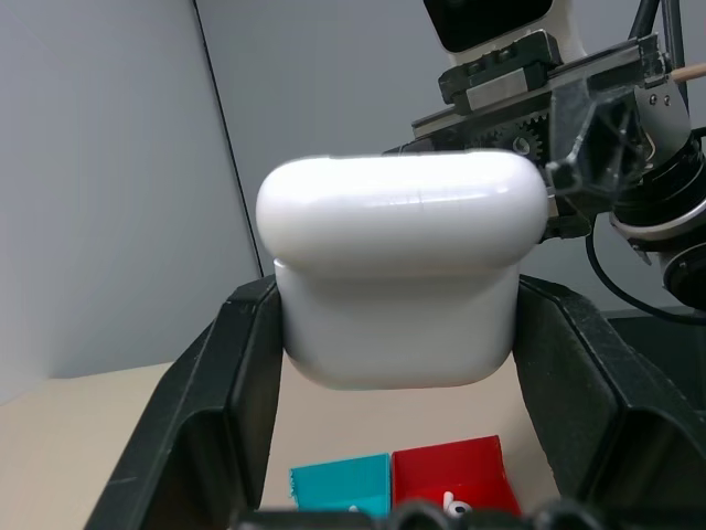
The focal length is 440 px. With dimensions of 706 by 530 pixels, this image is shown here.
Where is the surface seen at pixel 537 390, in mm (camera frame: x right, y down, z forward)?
(34, 23, 80)

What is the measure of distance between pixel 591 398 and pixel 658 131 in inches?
8.25

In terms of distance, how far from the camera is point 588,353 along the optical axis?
6.4 cm

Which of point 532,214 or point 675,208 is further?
point 675,208

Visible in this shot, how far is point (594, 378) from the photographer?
0.204 feet

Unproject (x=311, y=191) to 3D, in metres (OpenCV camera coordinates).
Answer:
(-0.007, -0.013, 0.072)

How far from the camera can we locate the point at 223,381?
0.063 meters

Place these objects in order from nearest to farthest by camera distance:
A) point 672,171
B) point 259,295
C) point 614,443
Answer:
point 614,443, point 259,295, point 672,171

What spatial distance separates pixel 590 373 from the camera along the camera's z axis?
0.063 metres

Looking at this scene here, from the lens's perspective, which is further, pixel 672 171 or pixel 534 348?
pixel 672 171

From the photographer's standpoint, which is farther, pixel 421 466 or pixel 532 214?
pixel 421 466

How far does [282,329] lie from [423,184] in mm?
43

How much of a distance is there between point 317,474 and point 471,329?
25.5cm

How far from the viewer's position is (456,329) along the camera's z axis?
84mm

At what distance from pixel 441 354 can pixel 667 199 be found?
23.1 cm

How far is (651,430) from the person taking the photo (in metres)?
0.058

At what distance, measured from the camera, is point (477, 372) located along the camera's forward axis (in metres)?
0.087

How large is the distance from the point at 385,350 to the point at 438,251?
26 millimetres

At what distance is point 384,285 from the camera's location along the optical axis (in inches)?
3.25

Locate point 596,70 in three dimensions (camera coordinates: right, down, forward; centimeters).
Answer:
(7.1, -5.8, 12.5)

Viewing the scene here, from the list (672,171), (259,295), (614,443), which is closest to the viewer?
(614,443)

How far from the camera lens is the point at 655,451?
59mm

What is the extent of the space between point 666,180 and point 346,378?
23.8 centimetres
